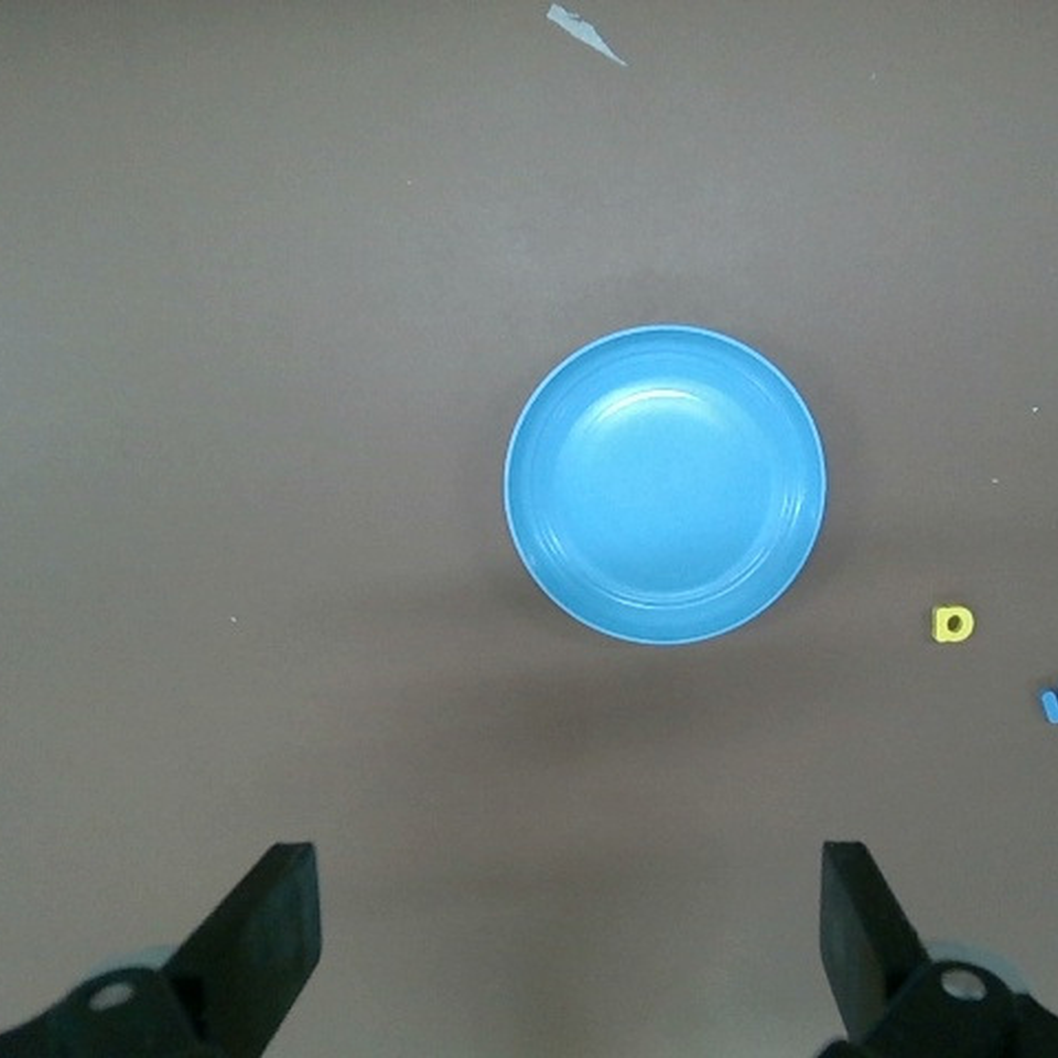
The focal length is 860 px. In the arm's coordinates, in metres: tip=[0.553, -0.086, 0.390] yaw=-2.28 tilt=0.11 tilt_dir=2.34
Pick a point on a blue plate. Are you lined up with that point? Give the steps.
Blue plate: pixel (666, 463)
Where the gripper would land: (616, 514)
Offset right in the image ≈ 0.033 m
Offset up in the image ≈ 0.032 m
Image right, in the arm's axes = (cos(yaw), sin(yaw)) = (cos(-2.28), sin(-2.28)) = (-0.651, -0.759)
Image up, in the arm's axes = (-sin(yaw), cos(yaw)) = (0.759, -0.651)
Move = offset right * image right + offset up * image up = 0.033 * (-0.651, -0.759) + 0.032 * (0.759, -0.651) = (0.003, -0.046) m
Target = tip + move = (0.553, -0.086) + (0.003, -0.046) = (0.556, -0.132) m
Distance to move = sqrt(0.003^2 + (-0.046)^2) = 0.046 m
Lined up (within 0.02 m)? 0.046 >= 0.02, so no
